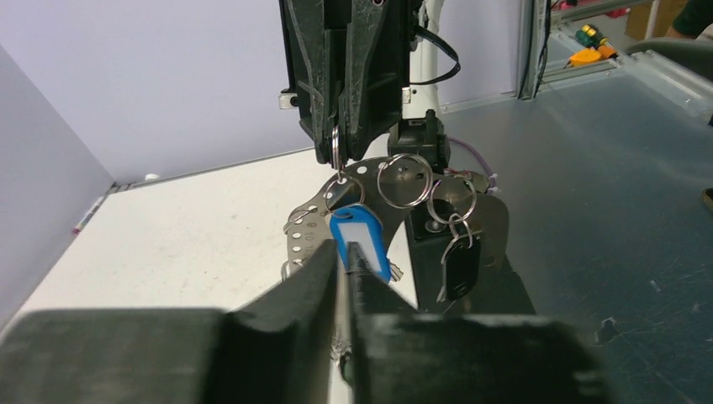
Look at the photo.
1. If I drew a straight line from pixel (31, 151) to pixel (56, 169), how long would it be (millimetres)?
62 millimetres.
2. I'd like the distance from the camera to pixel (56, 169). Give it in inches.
32.0 inches.
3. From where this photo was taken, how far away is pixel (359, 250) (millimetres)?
129 millimetres.
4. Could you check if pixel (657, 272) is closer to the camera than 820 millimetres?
Yep.
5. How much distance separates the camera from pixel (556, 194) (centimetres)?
54.9 centimetres.
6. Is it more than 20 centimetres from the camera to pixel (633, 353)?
Yep.
